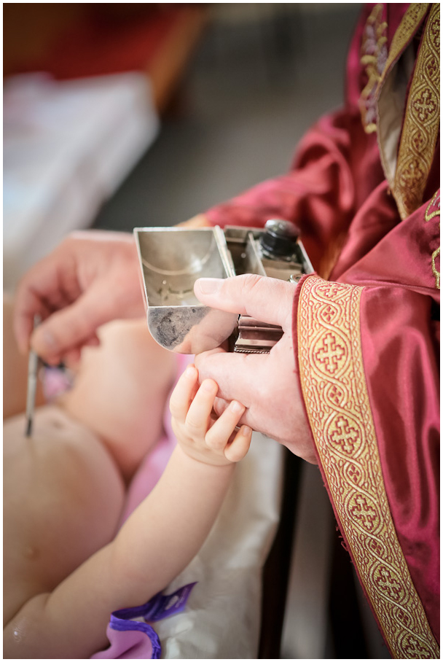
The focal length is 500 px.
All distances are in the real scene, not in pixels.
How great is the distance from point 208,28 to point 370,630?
5.93ft

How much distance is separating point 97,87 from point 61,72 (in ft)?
0.76

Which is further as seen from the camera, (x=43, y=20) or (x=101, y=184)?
(x=43, y=20)

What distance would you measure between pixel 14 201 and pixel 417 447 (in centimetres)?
103

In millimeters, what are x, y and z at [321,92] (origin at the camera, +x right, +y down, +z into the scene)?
(288, -686, 1429)

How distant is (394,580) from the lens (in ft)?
1.11

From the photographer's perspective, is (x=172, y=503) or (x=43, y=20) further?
(x=43, y=20)

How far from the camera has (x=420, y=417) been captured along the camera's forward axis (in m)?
0.31

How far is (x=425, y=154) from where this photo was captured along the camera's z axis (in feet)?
1.41

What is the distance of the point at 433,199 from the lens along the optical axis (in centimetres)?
37

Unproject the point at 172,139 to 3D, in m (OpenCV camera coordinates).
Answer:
(-0.13, -0.52, 1.34)

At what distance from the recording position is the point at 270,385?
0.33 meters

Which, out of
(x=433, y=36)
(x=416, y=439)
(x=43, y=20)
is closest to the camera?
(x=416, y=439)

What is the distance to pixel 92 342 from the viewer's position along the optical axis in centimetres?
62

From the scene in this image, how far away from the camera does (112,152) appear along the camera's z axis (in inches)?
51.4

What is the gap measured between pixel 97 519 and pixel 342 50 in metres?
1.56

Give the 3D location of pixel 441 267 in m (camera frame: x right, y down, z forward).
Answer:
(0.15, -0.04, 0.33)

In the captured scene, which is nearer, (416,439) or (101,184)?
(416,439)

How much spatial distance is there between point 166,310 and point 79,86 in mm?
1461

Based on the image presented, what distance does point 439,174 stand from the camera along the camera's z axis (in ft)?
1.45

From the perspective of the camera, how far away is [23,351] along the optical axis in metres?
0.62

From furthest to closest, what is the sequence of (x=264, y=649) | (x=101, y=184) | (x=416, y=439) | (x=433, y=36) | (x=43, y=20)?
(x=43, y=20) > (x=101, y=184) > (x=264, y=649) > (x=433, y=36) > (x=416, y=439)

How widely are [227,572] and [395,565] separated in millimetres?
208
